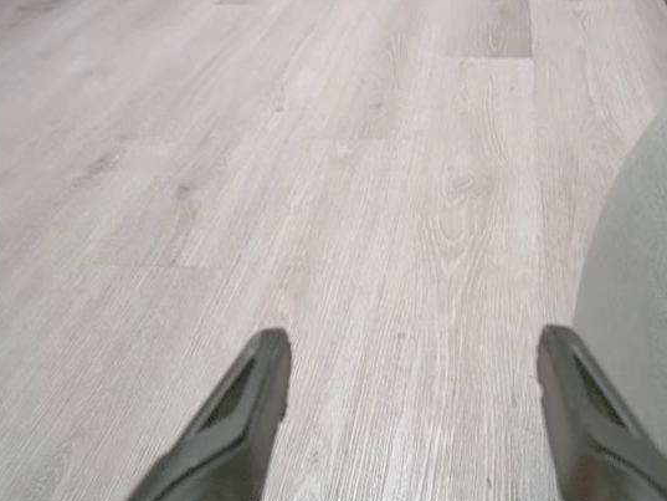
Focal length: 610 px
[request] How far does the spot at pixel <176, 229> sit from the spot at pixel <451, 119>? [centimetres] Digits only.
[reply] 45
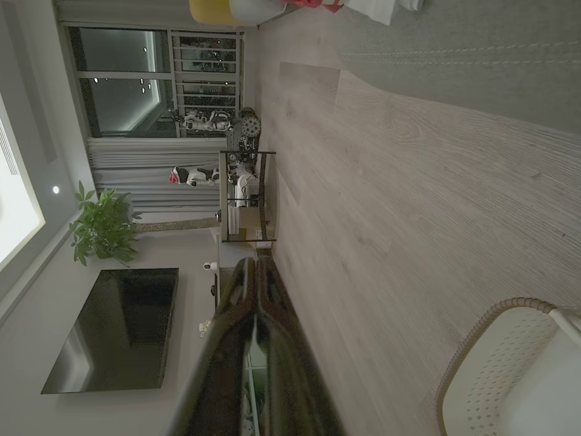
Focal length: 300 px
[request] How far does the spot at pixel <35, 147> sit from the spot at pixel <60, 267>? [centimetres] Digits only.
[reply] 132
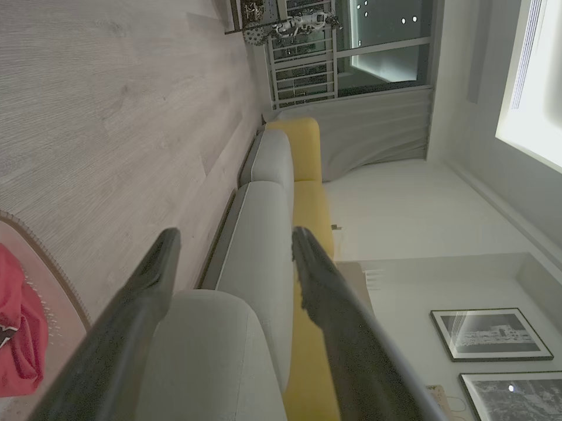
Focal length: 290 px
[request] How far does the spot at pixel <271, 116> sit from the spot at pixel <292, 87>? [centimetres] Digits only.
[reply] 52
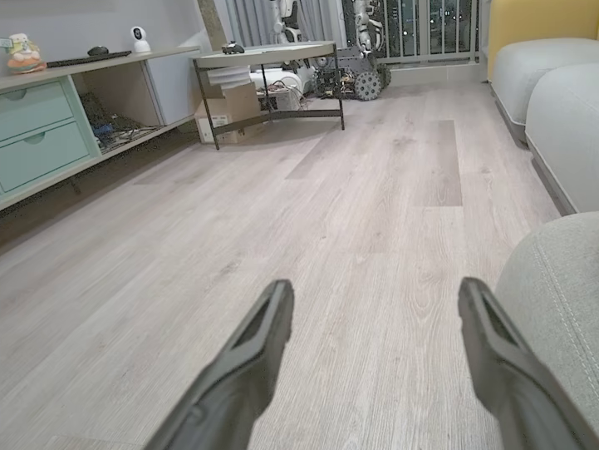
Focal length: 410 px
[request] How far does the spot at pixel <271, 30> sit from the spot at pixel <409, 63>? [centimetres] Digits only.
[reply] 127
